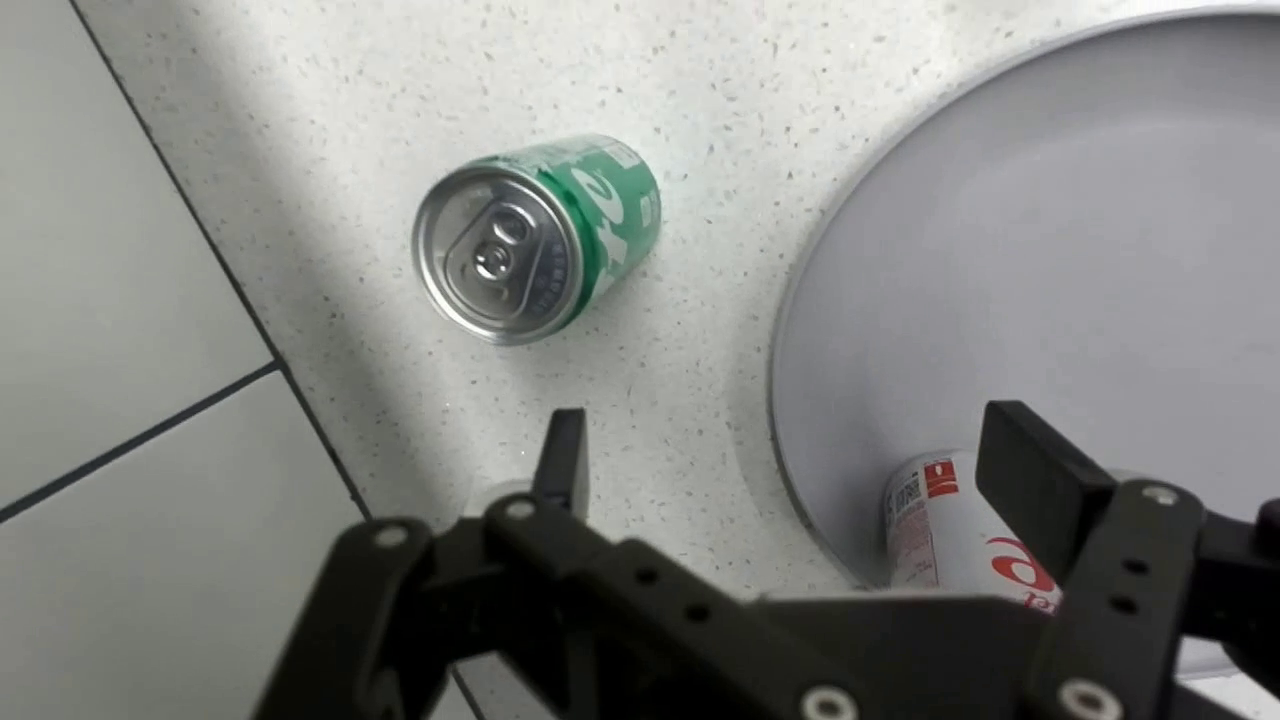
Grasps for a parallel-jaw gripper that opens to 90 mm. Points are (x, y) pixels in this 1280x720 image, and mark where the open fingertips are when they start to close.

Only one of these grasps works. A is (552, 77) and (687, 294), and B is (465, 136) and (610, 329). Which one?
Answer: B

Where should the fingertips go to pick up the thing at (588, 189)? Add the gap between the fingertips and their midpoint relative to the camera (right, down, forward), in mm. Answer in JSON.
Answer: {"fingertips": [[472, 130], [593, 339]], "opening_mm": 78, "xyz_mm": [-37, -37, 241]}

